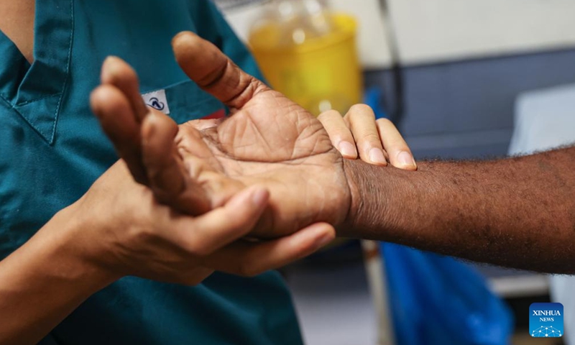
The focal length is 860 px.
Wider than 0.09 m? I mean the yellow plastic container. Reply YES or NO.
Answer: YES.
